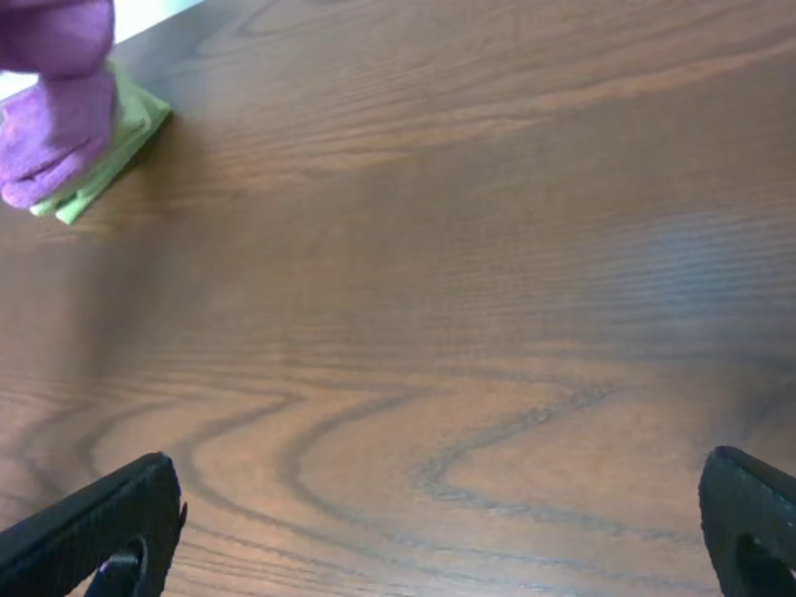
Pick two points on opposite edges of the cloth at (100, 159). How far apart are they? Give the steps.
Real size ≈ 16.6 cm
Edges: (66, 222), (140, 87)
Size in the image = √((140 − 66)² + (222 − 87)²) = 154 px
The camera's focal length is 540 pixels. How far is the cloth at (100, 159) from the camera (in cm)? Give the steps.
Depth = focal length × real size ÷ size in the image = 540 × 16.6 ÷ 154 = 58.2 cm
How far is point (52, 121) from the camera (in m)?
0.52
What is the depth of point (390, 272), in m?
0.35
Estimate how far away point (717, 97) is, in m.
0.30
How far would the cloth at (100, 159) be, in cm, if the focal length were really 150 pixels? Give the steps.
Depth = focal length × real size ÷ size in the image = 150 × 16.6 ÷ 154 = 16.2 cm
